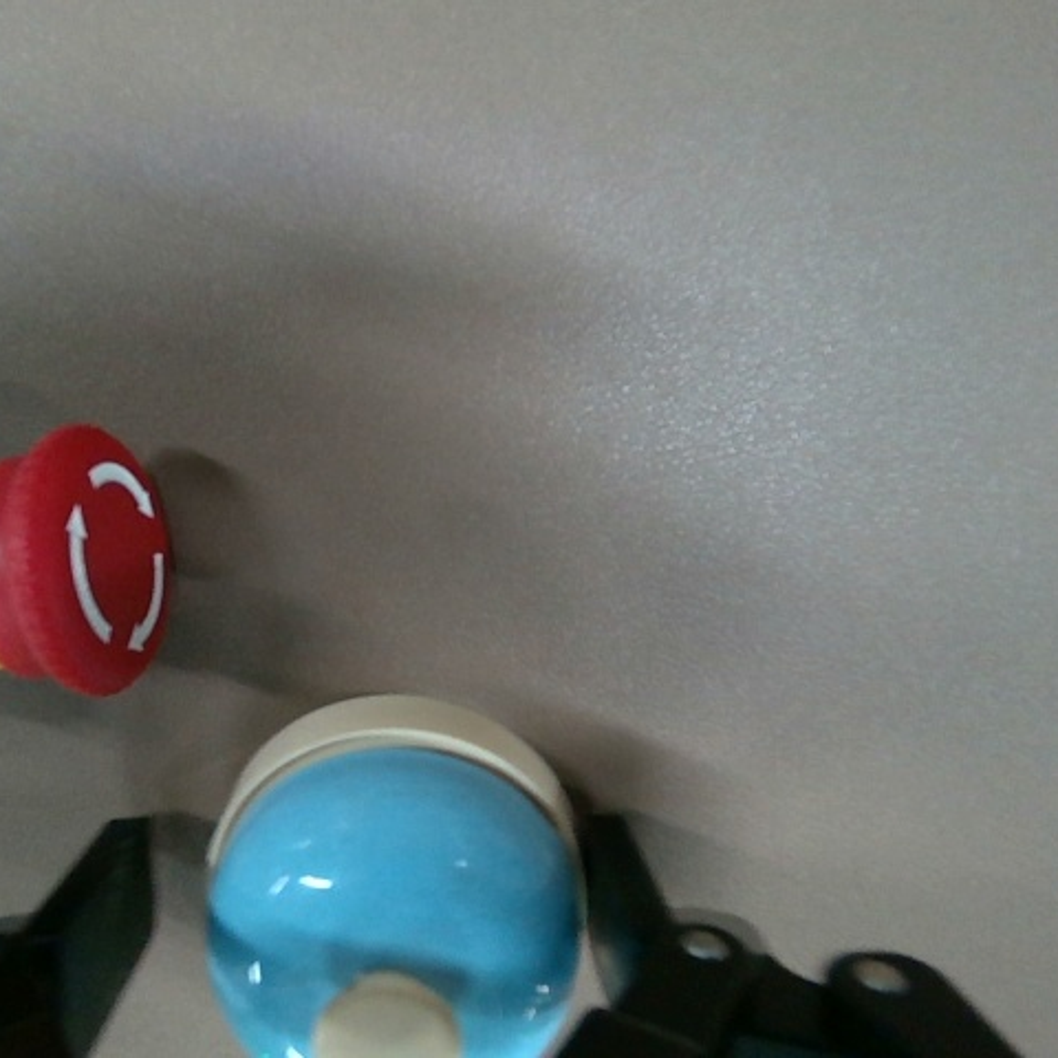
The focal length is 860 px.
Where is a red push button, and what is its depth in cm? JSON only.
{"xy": [67, 549], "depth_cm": 11.1}
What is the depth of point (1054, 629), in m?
0.139
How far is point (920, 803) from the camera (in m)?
0.146
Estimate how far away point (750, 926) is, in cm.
15.2
